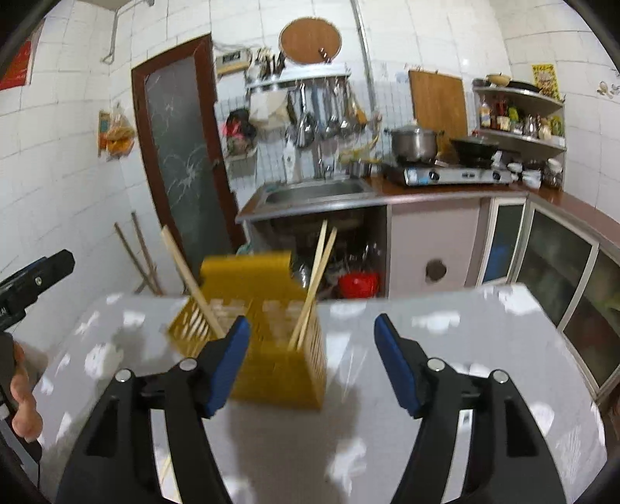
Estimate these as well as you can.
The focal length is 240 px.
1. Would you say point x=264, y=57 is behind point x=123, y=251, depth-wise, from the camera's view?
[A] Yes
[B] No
[B]
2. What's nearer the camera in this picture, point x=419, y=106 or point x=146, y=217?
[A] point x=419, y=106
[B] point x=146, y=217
[A]
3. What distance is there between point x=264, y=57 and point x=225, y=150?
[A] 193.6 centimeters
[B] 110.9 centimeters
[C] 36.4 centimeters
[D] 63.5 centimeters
[D]
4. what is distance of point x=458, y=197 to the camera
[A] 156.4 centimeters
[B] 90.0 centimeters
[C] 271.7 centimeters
[B]
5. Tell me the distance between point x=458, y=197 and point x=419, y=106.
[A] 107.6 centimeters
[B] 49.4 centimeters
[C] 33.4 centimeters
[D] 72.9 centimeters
[D]
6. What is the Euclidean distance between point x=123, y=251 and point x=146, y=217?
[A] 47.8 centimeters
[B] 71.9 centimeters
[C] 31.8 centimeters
[C]
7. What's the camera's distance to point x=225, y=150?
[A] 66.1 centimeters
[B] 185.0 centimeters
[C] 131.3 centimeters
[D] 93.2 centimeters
[C]
